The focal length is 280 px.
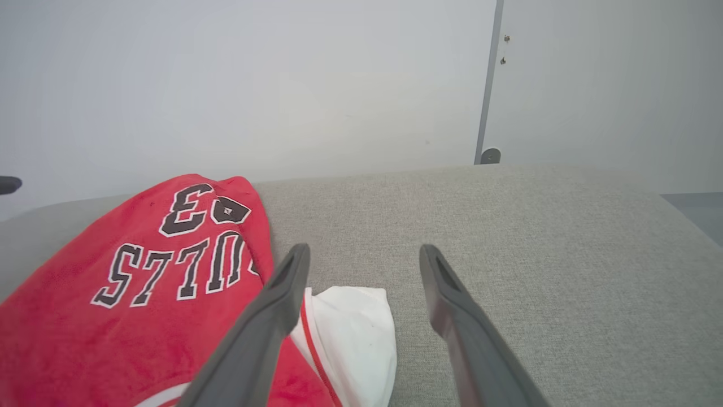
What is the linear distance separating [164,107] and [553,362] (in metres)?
0.704

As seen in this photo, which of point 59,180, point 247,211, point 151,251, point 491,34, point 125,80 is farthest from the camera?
point 59,180

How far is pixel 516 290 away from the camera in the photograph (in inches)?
8.74

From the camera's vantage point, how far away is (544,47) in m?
0.498

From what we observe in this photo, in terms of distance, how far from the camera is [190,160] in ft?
2.001

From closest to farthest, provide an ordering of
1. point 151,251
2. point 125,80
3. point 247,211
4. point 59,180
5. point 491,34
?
point 151,251
point 247,211
point 491,34
point 125,80
point 59,180

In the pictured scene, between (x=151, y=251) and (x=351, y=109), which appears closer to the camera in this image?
(x=151, y=251)

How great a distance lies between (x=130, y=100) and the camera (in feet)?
1.735

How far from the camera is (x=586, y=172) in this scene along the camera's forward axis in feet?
1.173

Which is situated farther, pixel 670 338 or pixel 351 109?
pixel 351 109

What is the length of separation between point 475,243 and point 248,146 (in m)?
0.505

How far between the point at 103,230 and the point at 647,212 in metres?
0.562

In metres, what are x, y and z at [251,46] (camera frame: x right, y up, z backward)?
(-0.190, 0.305, -0.467)

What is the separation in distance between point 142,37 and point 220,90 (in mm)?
145

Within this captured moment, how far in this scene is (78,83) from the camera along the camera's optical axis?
50.9 centimetres

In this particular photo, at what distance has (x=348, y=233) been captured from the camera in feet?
0.959

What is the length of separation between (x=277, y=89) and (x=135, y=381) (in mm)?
488

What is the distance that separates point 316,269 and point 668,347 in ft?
0.879

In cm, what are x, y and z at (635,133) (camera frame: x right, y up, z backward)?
(59.1, 19.8, -57.9)

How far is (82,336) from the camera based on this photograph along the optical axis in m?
0.189

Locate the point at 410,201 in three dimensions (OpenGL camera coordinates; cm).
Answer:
(5.7, 2.8, -32.9)

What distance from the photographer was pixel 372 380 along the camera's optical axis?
15.9 cm
